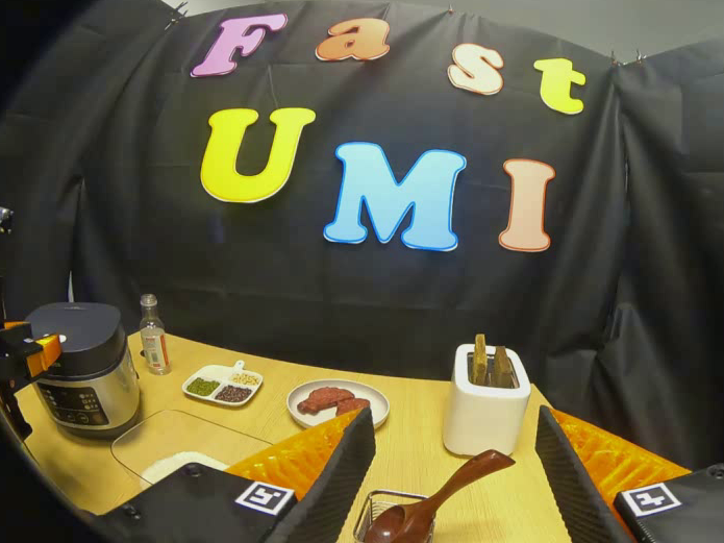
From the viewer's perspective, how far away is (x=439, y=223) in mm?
870

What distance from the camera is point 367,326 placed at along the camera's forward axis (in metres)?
0.893

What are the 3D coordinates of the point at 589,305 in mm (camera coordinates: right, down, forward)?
(692, 124, 845)

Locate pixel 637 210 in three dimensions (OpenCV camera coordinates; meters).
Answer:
(0.853, -0.236, 0.769)

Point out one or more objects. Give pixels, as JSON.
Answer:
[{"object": "spoon", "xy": [430, 508]}, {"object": "table", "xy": [477, 539]}]

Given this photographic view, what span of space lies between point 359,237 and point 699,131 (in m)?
1.080

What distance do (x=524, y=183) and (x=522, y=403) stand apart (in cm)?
73.3

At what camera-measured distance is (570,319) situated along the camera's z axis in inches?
33.79

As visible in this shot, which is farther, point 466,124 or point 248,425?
point 466,124

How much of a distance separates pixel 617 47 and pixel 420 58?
103.8 centimetres

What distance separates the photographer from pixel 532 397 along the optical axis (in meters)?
0.620

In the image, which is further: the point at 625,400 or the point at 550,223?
the point at 550,223

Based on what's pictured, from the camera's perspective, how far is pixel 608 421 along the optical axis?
2.194 feet

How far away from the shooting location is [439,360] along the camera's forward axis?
0.894 meters

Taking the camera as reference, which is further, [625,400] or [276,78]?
[276,78]

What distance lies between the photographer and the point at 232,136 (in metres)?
0.861

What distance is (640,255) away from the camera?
0.750 metres

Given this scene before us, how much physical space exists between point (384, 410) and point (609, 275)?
2.719 ft
